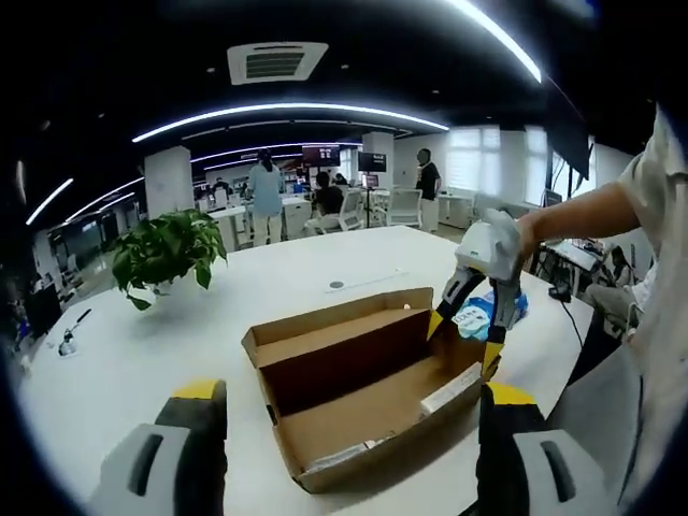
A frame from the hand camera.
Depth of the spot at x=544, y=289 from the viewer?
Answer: The spot at x=544, y=289 sits about 0.6 meters away.
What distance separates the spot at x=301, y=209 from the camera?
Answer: I'd estimate 3.0 meters.
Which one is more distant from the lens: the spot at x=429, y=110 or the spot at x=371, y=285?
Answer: That's the spot at x=429, y=110.
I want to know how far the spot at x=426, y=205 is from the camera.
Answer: Roughly 3.5 meters from the viewpoint.
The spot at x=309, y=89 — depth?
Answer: Roughly 2.8 meters.
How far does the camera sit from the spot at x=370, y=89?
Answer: The depth is 2.9 meters.
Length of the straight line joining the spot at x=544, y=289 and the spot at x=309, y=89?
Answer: That's roughly 4.2 meters.
